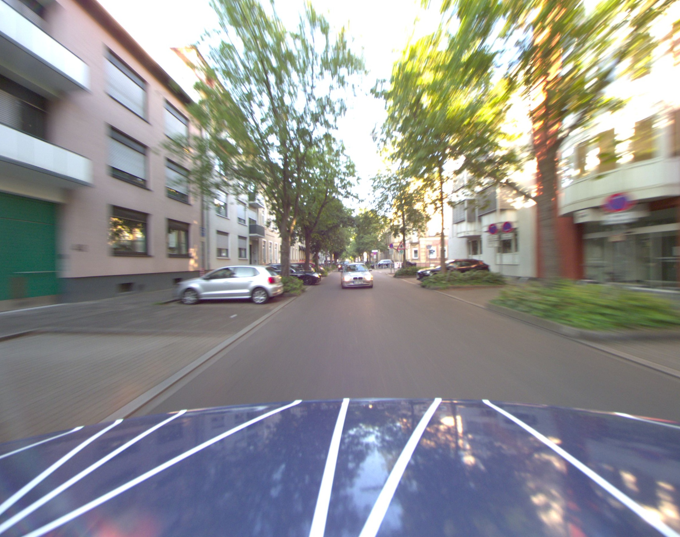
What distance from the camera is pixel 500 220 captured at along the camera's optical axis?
16889 mm

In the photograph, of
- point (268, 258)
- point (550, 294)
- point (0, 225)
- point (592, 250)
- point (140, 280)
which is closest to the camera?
point (550, 294)

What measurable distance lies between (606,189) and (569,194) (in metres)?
1.78

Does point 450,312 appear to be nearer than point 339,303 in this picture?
Yes

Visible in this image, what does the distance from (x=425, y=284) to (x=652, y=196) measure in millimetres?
8991

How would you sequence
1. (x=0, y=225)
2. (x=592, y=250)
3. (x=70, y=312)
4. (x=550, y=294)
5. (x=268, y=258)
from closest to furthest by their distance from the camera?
(x=550, y=294) → (x=0, y=225) → (x=70, y=312) → (x=592, y=250) → (x=268, y=258)

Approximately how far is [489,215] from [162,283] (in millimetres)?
19835

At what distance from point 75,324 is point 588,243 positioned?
1982 centimetres

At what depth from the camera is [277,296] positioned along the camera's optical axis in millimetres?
10277

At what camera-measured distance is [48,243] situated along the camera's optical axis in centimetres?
863

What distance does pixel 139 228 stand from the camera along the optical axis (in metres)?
12.5

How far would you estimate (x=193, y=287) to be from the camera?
387 inches

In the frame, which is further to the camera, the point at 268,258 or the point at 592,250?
the point at 268,258

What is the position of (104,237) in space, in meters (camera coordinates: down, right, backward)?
(-1.14, -8.59, -10.15)

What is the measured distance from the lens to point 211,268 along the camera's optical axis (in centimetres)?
1788

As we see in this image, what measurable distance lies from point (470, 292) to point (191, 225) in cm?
1535

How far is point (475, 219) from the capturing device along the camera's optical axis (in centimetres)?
2139

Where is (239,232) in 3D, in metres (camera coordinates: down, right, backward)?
(-2.96, -8.19, -22.50)

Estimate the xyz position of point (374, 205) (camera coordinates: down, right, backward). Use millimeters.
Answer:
(-5893, 3233, -24998)

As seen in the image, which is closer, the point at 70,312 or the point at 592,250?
the point at 70,312

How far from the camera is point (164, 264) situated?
43.9 ft

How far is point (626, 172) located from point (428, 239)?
34916 mm

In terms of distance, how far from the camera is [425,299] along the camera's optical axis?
37.4 ft
